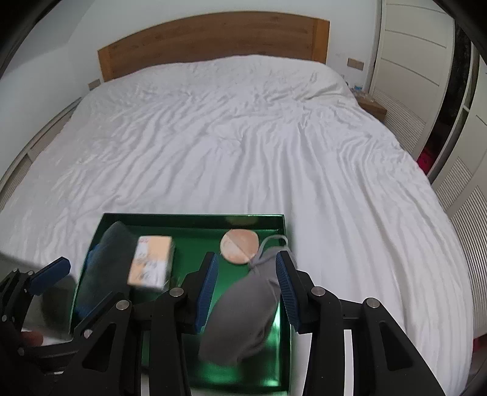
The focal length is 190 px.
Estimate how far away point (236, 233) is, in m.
0.295
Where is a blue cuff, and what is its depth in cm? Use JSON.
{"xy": [103, 262], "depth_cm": 18.7}
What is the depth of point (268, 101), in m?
0.671
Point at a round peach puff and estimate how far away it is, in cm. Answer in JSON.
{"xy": [239, 247], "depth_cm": 28.0}
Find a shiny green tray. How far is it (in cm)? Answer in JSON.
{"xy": [189, 221], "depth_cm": 29.4}
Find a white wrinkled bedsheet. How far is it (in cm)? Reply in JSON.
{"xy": [228, 137], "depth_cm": 46.7}
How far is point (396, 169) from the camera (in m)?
0.405
